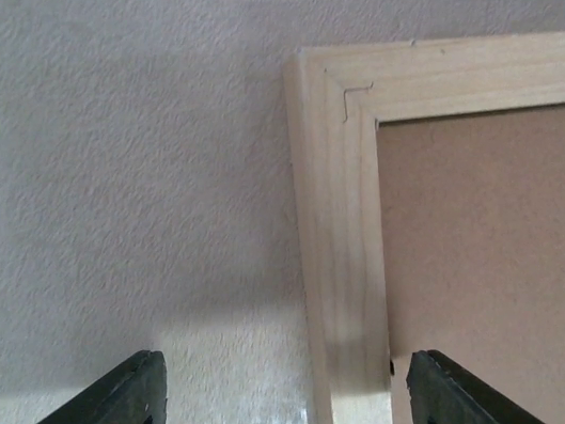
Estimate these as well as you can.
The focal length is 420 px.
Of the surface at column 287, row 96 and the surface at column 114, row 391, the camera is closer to the surface at column 114, row 391.
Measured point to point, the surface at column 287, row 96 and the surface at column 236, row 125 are 1.3 cm apart.
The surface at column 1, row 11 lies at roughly 8.4 cm from the camera.
